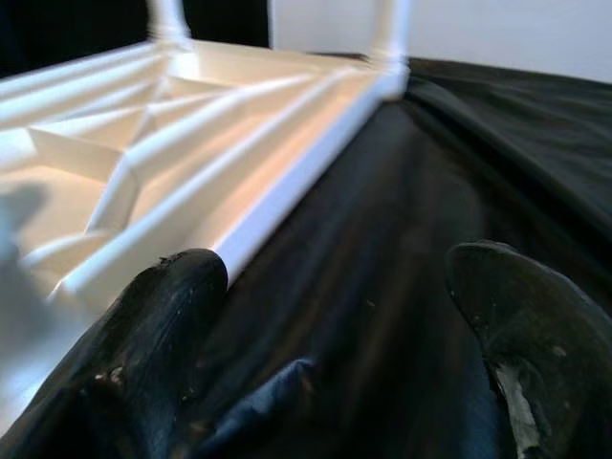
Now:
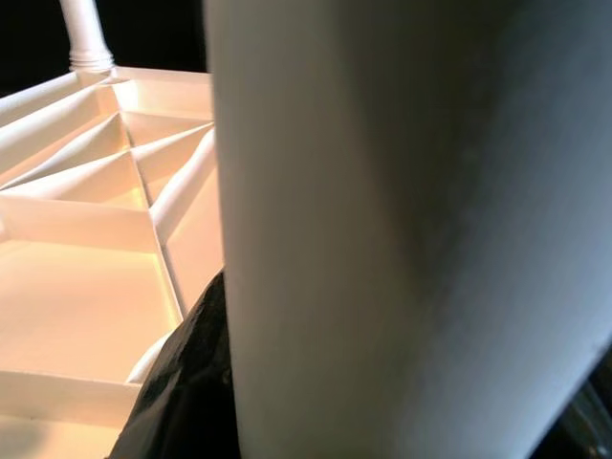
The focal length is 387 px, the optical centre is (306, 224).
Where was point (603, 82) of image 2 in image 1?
out of view
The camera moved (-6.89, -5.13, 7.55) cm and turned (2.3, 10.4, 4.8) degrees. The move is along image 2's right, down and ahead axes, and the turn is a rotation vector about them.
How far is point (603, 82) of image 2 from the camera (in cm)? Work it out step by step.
In image 1: out of view, so can't triangulate
Estimated depth ≈ 4.0 cm
